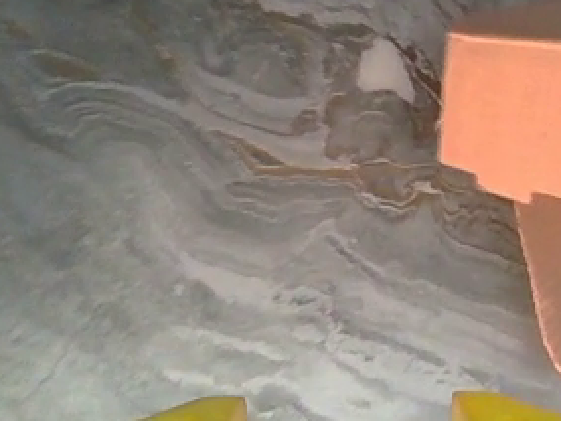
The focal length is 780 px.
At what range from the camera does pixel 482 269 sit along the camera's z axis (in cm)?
24.3

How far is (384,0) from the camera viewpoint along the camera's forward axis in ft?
0.748

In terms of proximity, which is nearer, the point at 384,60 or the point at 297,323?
the point at 297,323

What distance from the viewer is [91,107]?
0.179m

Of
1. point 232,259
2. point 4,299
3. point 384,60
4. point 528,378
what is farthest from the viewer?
point 528,378

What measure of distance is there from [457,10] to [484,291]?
9.0 centimetres

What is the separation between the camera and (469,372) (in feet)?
0.777

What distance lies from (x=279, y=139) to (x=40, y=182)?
0.063 meters

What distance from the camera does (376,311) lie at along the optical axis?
0.219 meters

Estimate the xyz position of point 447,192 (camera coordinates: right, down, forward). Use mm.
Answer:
(52, -6, 237)

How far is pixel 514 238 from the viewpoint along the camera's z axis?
25.2 cm

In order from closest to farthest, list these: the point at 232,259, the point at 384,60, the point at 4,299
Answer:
the point at 4,299 < the point at 232,259 < the point at 384,60

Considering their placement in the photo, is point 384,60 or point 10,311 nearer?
point 10,311

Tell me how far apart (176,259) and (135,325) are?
1.8 centimetres

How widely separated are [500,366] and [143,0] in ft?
0.506

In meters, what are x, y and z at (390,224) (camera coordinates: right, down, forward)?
(0.032, 0.004, 0.224)

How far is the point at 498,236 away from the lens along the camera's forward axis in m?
0.248

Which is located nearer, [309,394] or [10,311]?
[10,311]

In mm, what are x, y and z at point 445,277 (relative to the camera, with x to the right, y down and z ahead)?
(50, 20, 234)

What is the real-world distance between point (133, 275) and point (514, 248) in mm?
130

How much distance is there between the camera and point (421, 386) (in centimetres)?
22.7

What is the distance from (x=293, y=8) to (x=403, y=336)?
98 millimetres

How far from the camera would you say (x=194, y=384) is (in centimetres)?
18.9
